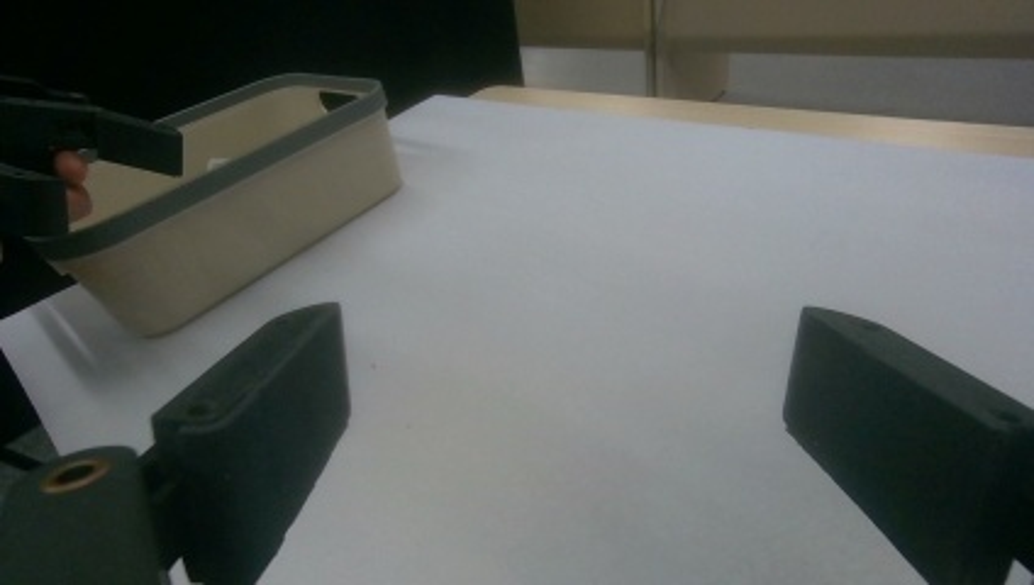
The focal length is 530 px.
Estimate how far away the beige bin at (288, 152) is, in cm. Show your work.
Actual span ~ 24.6 cm
Edges: (78, 282), (382, 92)
Span in the image = sqrt((382 - 78)**2 + (282 - 92)**2) = 358 px
Distance = focal length * actual span / span in the image = 530 * 24.6 / 358 = 36.4 cm
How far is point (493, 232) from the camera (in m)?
0.396
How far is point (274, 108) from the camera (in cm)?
54.7
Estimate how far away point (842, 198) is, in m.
0.350
